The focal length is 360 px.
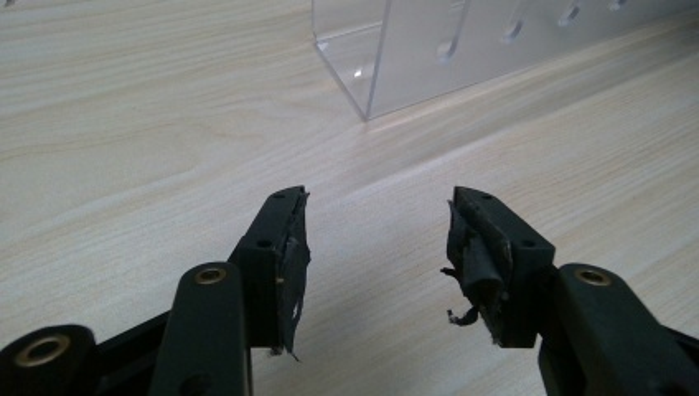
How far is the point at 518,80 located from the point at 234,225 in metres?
0.18

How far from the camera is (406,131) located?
0.18m

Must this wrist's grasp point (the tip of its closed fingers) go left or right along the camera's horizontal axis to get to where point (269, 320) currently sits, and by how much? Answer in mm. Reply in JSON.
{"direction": "left", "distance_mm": 27}

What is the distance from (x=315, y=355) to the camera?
12.9 cm

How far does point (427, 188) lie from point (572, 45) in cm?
14.1

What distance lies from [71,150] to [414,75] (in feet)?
0.53

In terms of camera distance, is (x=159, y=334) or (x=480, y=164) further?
(x=480, y=164)

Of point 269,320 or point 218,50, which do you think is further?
point 218,50

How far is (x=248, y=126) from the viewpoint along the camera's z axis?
17.7cm

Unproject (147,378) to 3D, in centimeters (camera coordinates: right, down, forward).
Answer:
(-3.5, 3.2, 6.2)

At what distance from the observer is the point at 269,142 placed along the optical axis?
6.81 inches

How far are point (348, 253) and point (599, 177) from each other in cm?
13.4

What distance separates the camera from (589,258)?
15.7cm

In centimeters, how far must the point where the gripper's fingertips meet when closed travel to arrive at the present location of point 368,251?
4.0

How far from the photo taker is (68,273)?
13.6cm

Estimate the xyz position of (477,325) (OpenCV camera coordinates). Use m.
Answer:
(0.050, 0.050, 0.139)

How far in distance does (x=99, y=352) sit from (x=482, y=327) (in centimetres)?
12.5

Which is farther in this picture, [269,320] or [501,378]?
[501,378]

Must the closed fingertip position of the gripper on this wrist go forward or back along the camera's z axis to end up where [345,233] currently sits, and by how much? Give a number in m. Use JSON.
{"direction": "forward", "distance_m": 0.040}

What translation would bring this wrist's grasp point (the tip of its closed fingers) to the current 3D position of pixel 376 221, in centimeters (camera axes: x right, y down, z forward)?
(0.2, 0.3, 4.4)

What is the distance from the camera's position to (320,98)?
0.621 ft

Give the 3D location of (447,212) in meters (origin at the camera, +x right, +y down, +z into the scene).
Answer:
(0.044, 0.006, 0.163)

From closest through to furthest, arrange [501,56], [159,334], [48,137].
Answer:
[159,334] < [48,137] < [501,56]

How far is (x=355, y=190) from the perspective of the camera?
6.47 inches

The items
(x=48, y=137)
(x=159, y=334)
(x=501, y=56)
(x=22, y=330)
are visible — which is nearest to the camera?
(x=159, y=334)

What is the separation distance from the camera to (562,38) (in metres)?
0.20

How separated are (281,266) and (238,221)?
0.274ft
